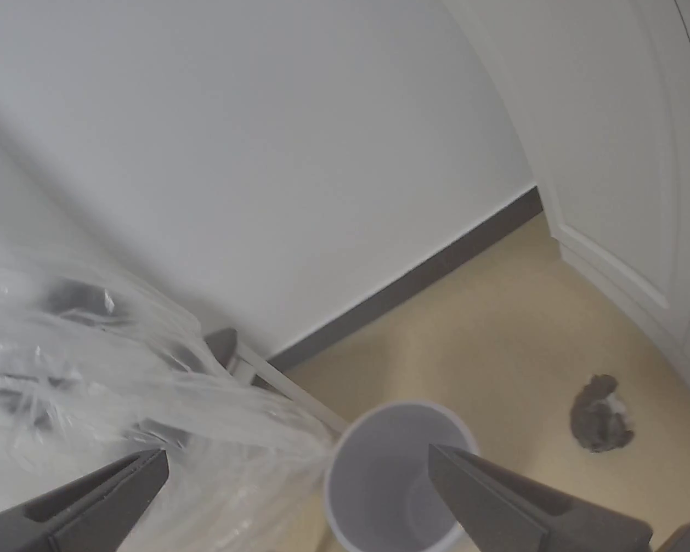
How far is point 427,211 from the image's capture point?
2.620 ft

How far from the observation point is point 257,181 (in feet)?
2.321

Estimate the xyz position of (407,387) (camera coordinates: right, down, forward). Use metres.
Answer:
(0.168, 0.280, 0.696)

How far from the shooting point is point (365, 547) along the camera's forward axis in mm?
269

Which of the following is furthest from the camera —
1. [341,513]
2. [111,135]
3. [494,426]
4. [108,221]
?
[108,221]

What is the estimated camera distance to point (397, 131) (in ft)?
2.248

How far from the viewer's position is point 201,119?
609mm

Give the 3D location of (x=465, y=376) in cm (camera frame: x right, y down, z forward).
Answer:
(28.6, 22.4, 62.2)

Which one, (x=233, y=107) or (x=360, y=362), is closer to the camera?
(x=233, y=107)

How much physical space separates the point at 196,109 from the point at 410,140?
0.538m

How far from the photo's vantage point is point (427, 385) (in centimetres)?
66.7

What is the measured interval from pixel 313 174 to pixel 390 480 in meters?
0.709

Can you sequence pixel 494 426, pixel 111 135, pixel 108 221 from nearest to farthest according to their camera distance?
pixel 494 426 → pixel 111 135 → pixel 108 221

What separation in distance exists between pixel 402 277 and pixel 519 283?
33.7 cm

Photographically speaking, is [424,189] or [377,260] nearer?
[424,189]

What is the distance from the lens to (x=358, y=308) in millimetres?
934

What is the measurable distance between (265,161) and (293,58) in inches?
10.23

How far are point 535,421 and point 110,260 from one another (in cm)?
119.3

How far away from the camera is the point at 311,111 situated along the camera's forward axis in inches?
25.20

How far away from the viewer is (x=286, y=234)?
788mm

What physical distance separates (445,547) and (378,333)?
0.699 metres

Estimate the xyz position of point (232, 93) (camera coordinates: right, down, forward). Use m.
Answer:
(-0.251, -0.449, 0.594)

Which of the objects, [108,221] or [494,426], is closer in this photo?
[494,426]
